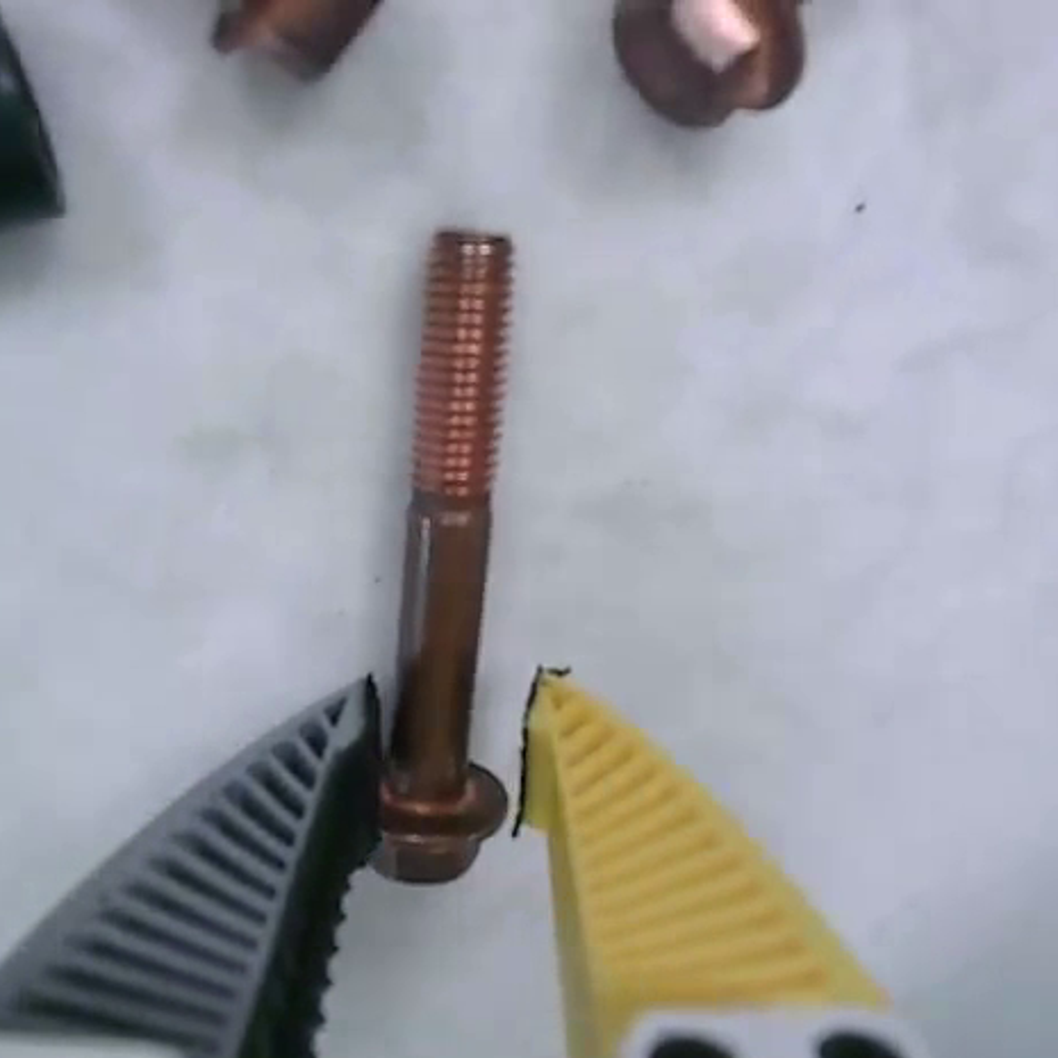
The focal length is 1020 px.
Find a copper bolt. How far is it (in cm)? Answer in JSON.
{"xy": [456, 499], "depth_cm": 12.4}
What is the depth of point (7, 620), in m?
0.123
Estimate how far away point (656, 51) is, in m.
0.110
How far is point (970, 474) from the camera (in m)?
0.148
